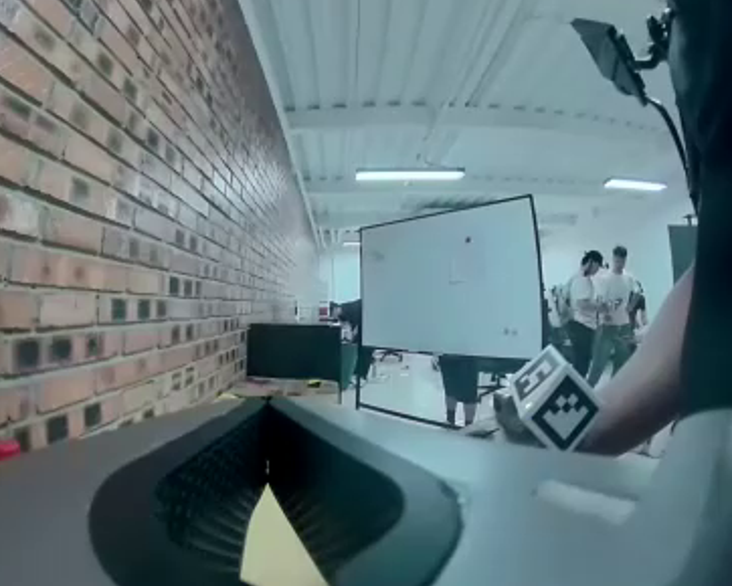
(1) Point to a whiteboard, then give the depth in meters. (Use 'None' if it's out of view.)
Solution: 449,275, 1.70 metres
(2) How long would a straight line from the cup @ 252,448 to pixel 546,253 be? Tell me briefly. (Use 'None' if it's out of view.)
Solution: None
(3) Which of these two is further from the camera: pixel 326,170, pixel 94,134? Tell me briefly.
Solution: Pixel 326,170 is the more distant one.
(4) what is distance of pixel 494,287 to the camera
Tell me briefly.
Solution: Around 1.58 metres.
